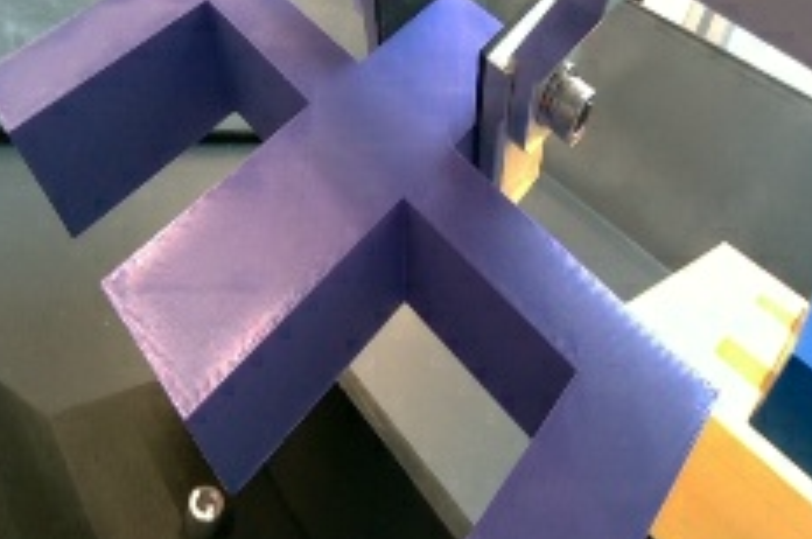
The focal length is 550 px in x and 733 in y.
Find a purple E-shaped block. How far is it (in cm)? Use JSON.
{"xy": [362, 204], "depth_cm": 11.1}
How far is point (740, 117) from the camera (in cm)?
46.4
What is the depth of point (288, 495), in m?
0.168
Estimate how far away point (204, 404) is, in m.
0.093
